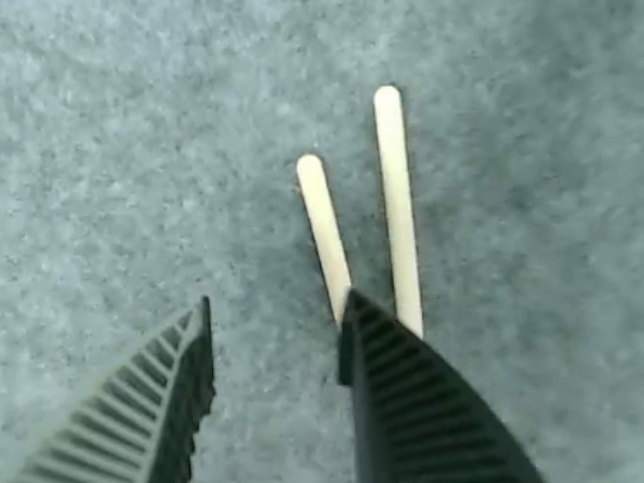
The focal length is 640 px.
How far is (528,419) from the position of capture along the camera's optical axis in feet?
0.583

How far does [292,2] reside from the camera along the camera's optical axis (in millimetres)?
138

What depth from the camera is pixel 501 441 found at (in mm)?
92

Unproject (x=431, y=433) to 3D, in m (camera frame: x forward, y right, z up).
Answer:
(0.093, 0.016, -0.028)

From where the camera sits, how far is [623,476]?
187 mm

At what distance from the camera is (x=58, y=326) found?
0.494 feet

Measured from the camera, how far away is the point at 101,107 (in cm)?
13.9

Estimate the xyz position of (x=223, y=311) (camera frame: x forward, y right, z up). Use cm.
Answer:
(15.1, -2.3, -1.7)

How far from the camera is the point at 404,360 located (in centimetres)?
10.9

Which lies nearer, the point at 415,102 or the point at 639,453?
the point at 415,102

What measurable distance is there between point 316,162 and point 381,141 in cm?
1.6

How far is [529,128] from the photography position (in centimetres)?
15.4

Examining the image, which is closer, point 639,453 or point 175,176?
point 175,176

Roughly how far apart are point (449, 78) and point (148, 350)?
9.0cm

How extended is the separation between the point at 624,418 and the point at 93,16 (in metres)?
0.169

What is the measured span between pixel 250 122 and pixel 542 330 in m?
0.092

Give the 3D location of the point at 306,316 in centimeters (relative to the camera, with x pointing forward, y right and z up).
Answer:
(15.4, -0.4, -1.8)

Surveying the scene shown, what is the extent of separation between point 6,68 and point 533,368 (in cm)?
14.7

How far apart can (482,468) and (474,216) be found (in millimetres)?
82

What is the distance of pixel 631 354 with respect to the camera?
0.576ft
